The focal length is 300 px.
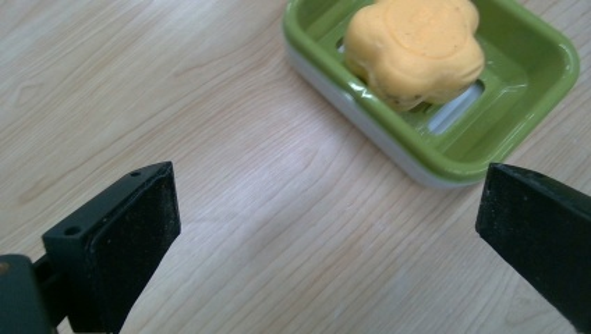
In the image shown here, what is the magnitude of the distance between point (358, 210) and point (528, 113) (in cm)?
9.1

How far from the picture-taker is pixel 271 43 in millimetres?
188

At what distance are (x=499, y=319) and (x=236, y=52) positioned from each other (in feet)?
0.67

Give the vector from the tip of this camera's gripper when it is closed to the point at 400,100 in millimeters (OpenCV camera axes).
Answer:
(38, -32, 25)

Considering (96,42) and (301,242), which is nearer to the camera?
(301,242)

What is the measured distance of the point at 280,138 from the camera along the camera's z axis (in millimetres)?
173

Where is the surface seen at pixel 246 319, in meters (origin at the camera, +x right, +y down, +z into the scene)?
(-0.025, 0.077, 0.152)

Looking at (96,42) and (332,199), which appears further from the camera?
(96,42)

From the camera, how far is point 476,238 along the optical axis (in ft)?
0.51

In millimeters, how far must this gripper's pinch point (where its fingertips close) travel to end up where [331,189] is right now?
56

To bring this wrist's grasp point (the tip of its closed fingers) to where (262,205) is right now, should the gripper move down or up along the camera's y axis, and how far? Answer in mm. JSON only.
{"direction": "down", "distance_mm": 19}

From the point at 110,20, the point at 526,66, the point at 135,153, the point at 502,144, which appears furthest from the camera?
the point at 110,20

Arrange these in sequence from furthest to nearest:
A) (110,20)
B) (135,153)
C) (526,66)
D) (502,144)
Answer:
(110,20)
(135,153)
(526,66)
(502,144)

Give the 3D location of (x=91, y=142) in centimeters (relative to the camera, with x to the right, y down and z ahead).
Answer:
(-12.3, -1.5, 18.1)

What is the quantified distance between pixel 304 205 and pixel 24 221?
161 millimetres

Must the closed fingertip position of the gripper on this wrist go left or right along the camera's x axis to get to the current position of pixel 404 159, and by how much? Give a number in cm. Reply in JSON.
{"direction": "right", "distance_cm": 4.1}

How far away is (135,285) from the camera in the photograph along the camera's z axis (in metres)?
0.07

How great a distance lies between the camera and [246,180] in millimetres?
170

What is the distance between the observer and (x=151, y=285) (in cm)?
15.8

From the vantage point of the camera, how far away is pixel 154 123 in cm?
18.1

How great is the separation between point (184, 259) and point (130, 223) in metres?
0.10

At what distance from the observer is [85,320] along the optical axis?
59mm

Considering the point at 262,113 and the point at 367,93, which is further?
the point at 262,113

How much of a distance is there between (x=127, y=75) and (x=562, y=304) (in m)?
0.22

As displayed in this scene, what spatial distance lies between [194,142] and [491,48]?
0.560ft

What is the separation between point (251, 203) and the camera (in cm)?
16.7

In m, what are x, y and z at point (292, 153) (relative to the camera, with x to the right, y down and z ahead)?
(-0.002, -0.008, 0.171)
